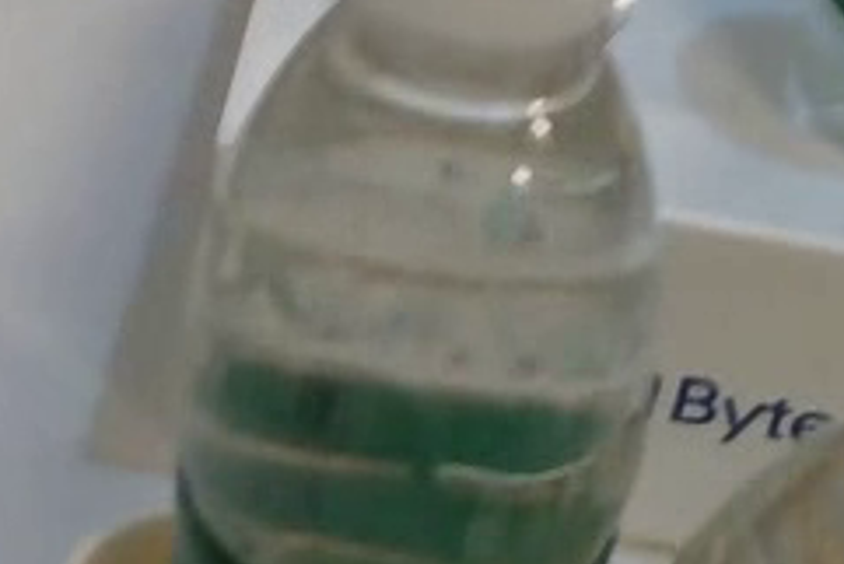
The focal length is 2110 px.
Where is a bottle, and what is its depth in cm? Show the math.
Position in the image: (425, 327)
Opposite edges: (196, 343), (643, 407)
Span in the image = sqrt((643 - 196)**2 + (407 - 343)**2) = 452 px
Actual span ~ 5.4 cm
Depth = focal length * actual span / span in the image = 2110 * 5.4 / 452 = 25.2 cm
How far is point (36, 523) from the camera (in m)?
0.40
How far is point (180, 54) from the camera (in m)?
0.50
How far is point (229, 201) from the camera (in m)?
0.24
